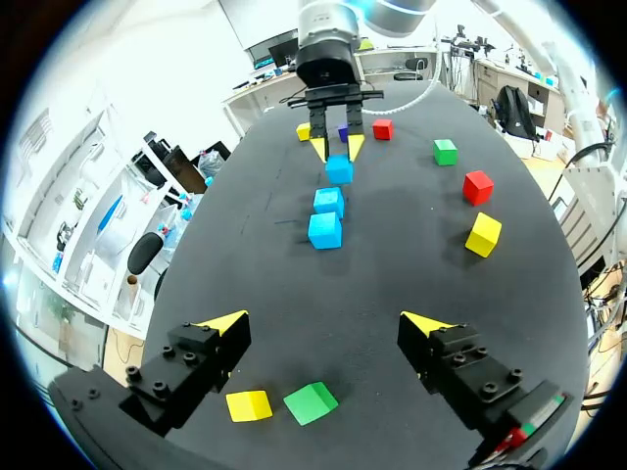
straight-line distance the yellow cube seen at <250, 403> to the green cube seen at <312, 401>: 6cm
extra camera distance the surface at <471, 200> compared to the green cube seen at <312, 401>: 9cm
depth to the yellow cube seen at <250, 403>: 13cm
line length the surface at <350, 172> to the surface at <410, 389>: 25cm
